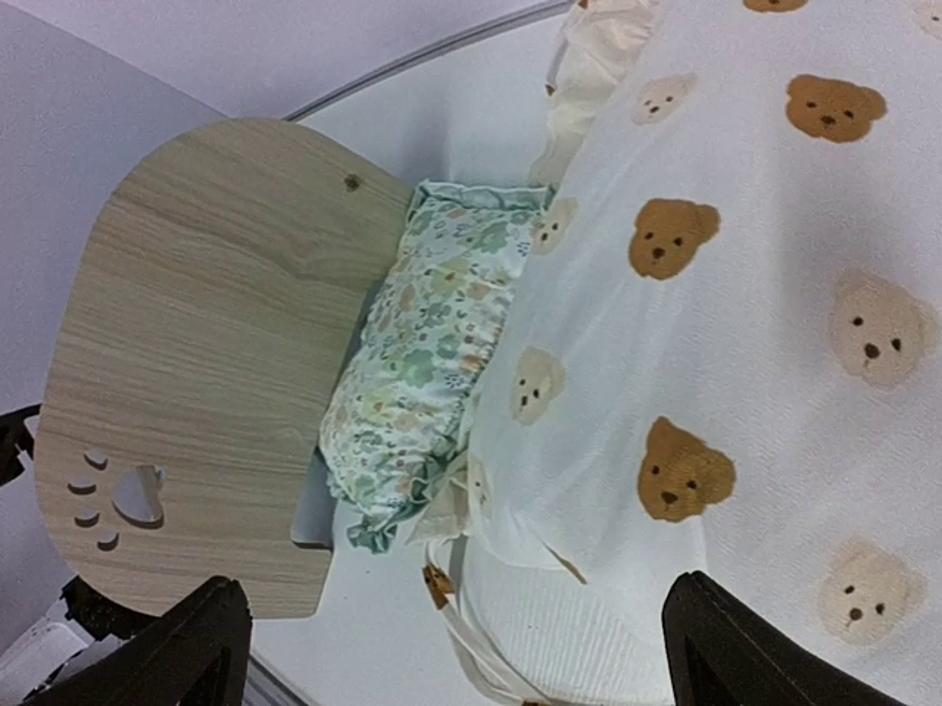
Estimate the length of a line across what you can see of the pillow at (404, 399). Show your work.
True span ~ 26.5 cm
Edge pixels: (349, 539), (489, 188)
Apparent span = sqrt((489 - 349)**2 + (539 - 188)**2) = 378 px
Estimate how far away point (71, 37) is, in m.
0.547
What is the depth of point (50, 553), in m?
0.576
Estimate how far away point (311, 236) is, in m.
0.350
